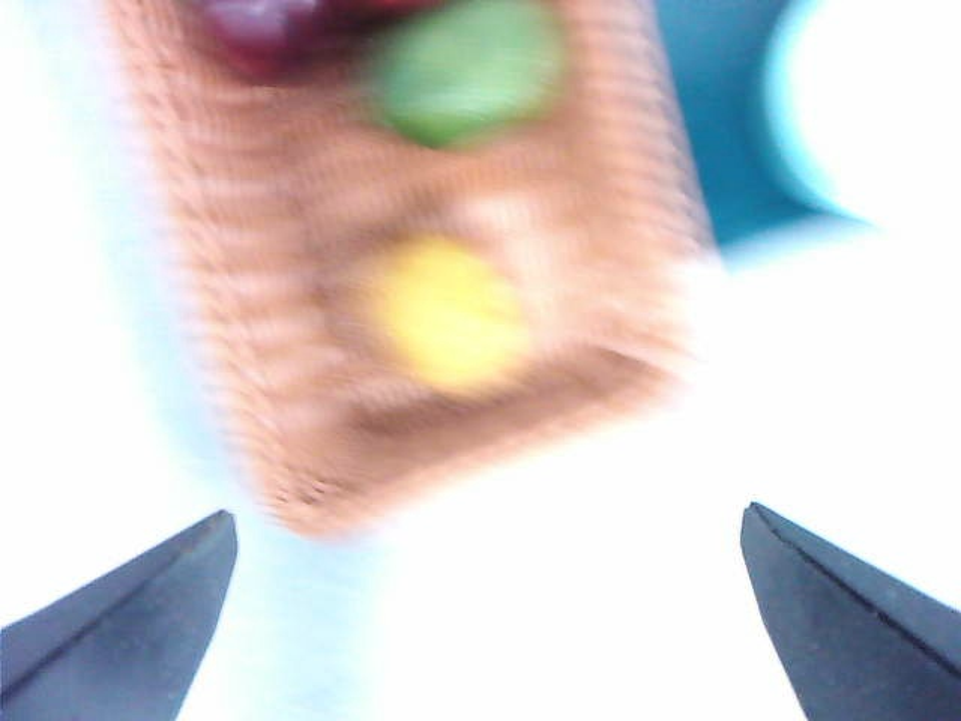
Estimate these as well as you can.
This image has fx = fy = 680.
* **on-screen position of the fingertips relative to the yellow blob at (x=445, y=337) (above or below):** below
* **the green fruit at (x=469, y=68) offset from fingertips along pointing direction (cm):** 20.4
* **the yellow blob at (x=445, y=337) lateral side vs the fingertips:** left
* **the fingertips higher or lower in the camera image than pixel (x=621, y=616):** higher
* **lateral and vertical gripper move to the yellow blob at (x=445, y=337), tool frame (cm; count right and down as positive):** (-2.1, 2.1)
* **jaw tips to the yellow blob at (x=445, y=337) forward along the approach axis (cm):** 17.1
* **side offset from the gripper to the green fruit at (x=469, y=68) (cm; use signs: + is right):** -1.1
